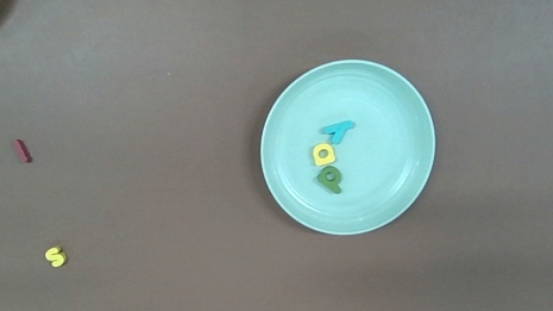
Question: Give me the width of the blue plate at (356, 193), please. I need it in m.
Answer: 0.198 meters.

